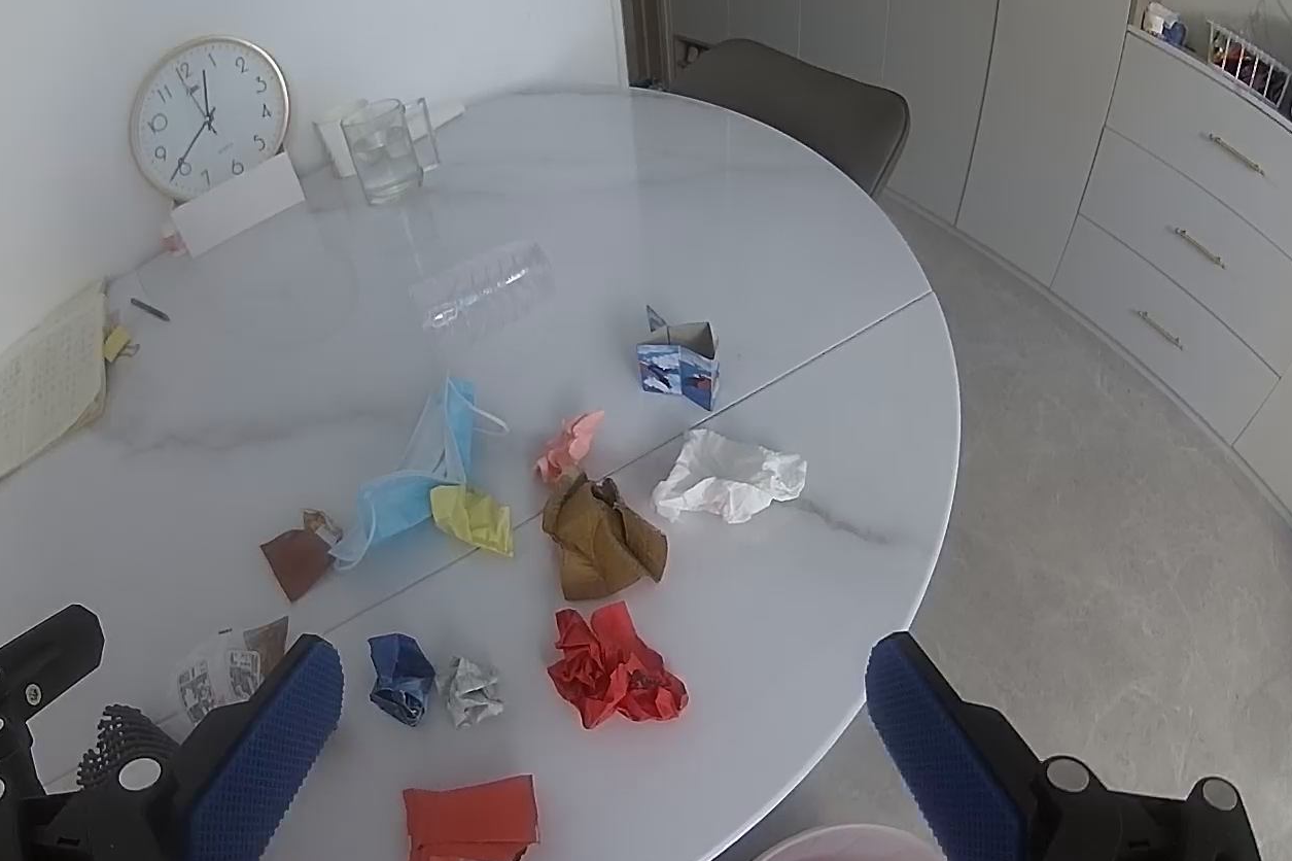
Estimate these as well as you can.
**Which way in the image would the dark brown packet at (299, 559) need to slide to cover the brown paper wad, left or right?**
right

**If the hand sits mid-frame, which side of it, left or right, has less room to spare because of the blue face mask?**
left

